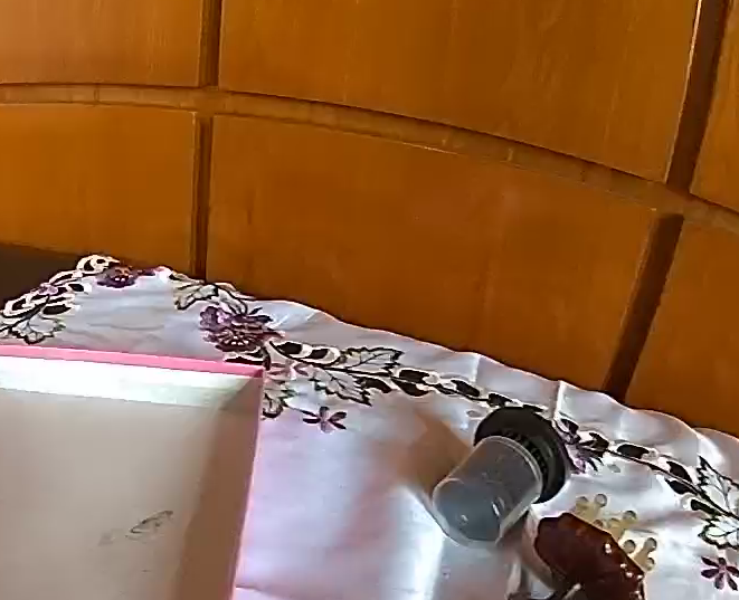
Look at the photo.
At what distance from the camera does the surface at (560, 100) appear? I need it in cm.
About 49.8 centimeters.
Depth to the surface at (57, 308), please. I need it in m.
About 0.495 meters.
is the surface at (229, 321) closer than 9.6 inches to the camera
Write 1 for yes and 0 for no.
0
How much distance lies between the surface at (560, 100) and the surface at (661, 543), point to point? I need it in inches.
About 12.6 inches.
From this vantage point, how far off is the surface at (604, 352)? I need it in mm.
About 560 millimeters.
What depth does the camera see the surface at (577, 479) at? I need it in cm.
About 40.7 centimeters.
